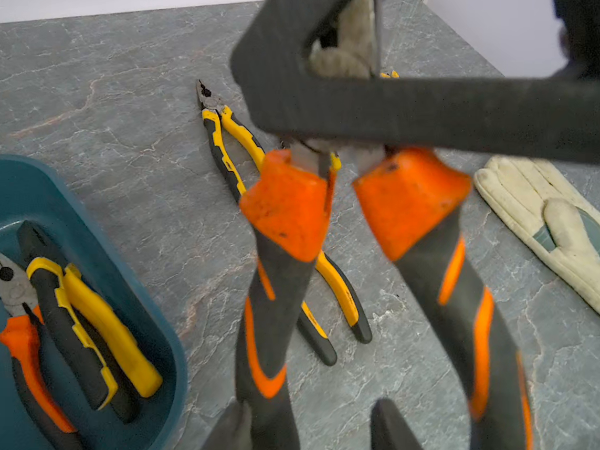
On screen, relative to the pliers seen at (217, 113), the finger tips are lower.
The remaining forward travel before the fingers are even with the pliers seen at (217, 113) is 35.0 cm.
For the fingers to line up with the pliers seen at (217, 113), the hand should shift 9.9 cm to the left.
